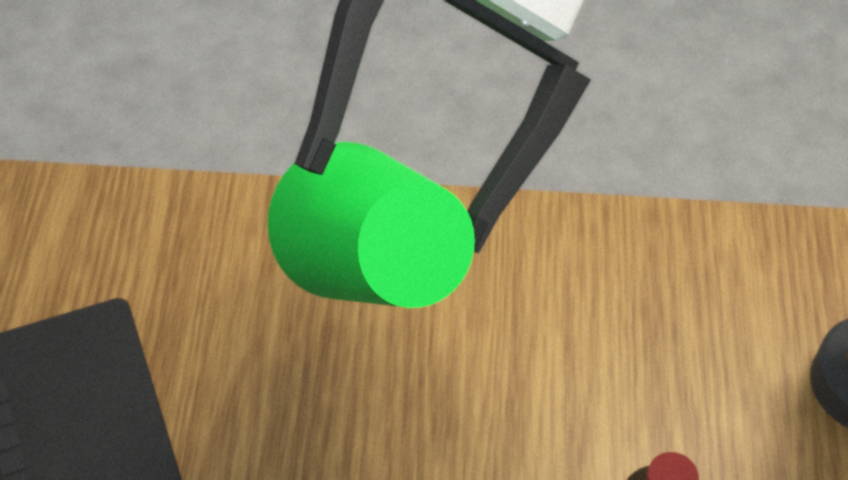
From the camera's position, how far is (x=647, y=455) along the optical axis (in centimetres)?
95.4

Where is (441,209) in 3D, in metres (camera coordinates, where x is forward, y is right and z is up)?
(0.633, 0.008, 0.014)

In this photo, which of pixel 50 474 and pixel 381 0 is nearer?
pixel 381 0

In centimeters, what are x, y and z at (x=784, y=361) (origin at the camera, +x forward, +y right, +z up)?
(99.9, 26.8, -9.0)

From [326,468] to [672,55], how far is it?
1.67 metres

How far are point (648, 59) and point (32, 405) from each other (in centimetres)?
170.2

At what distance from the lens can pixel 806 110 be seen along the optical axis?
2383 mm

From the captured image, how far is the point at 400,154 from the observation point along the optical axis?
7.595 ft

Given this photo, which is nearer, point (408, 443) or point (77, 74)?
point (408, 443)

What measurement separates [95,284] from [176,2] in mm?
1575

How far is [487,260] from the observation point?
3.438 ft

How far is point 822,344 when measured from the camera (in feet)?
3.19

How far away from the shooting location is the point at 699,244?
3.475 feet

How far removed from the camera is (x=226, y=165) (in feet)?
7.54

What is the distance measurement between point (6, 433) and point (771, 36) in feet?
6.15

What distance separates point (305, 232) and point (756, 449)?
1.453 feet

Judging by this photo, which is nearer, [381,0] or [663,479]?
[381,0]

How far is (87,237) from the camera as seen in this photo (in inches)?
41.56

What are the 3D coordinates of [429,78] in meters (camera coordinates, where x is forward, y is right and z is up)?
(2.416, 0.010, 0.290)

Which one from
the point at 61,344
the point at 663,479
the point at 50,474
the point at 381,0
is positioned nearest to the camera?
the point at 381,0

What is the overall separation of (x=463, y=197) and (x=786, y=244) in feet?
0.84

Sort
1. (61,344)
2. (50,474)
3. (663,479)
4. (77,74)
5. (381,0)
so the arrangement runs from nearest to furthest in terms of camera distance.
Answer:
(381,0)
(663,479)
(50,474)
(61,344)
(77,74)

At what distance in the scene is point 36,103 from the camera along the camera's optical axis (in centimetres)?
237.1
